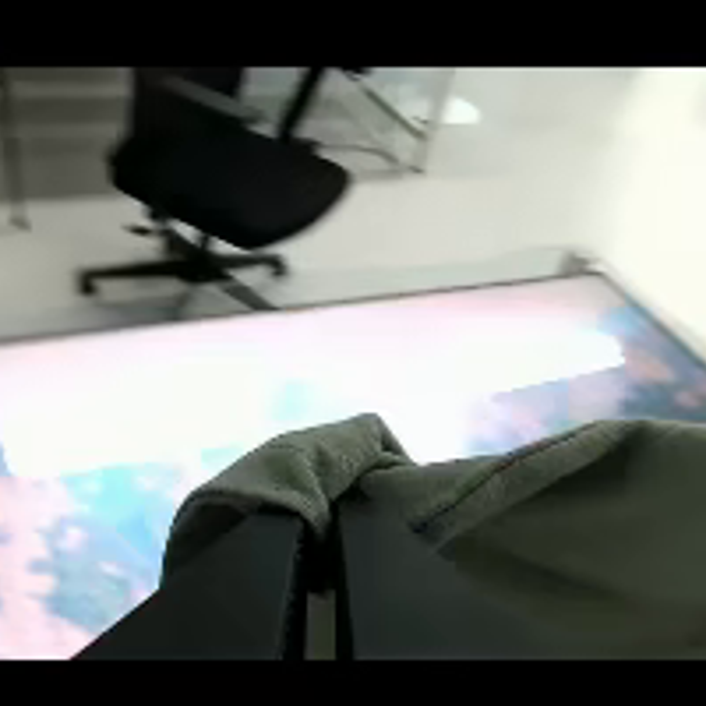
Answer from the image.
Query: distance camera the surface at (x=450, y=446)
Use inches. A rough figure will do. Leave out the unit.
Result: 40
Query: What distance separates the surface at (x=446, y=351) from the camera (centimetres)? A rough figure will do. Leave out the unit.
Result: 118
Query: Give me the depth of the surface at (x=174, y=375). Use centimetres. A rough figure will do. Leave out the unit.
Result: 102
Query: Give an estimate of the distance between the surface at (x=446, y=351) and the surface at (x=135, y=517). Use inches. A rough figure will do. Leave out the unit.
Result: 20
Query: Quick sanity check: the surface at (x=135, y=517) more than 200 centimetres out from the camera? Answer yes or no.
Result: No
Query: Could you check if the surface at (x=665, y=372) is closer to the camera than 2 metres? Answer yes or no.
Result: Yes
